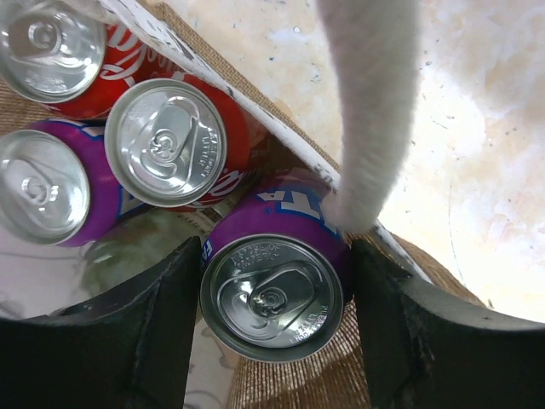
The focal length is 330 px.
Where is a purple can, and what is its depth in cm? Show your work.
Pixel: (43, 187)
Endpoints: (27, 126), (86, 242)
Apparent span = sqrt((86 - 27)^2 + (242 - 126)^2) = 130 px
True span ≈ 5.9 cm
Depth = focal length * true span / apparent span = 330 * 5.9 / 130 = 15.0 cm
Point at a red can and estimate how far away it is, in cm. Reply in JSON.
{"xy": [171, 141], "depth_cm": 14.2}
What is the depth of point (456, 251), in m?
0.250
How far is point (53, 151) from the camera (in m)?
0.149
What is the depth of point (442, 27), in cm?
22.3
